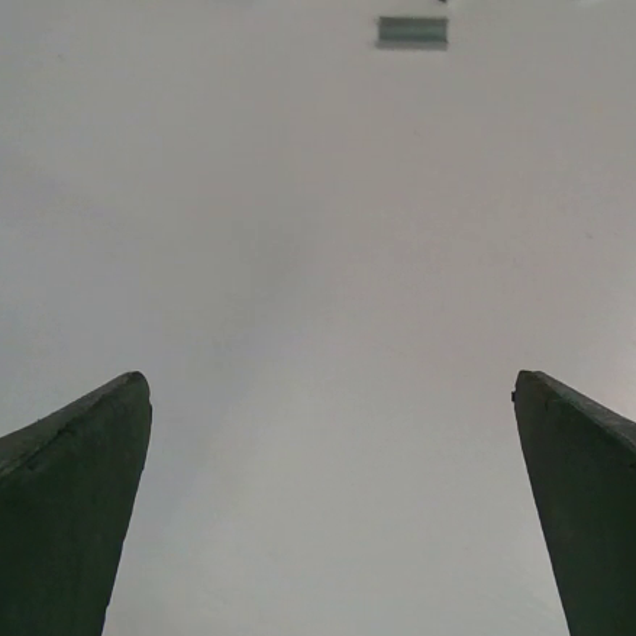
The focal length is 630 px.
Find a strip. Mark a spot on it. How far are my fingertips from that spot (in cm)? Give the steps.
Where the fingertips would meet: pixel (332, 388), depth: about 14.9 cm
Strip: pixel (406, 34), depth: about 30.8 cm
Ahead = object depth - fingertip depth = 30.8 - 14.9 = 15.9 cm
Right of the fingertips: about 3.4 cm
Down from the fingertips: about -15.7 cm
Total distance = sqrt(ahead^2 + right^2 + down^2) = sqrt(15.9^2 + 3.4^2 + (-15.7)^2) = 22.6 cm
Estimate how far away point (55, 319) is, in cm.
30.3
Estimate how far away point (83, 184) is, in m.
0.308
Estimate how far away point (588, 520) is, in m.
0.108
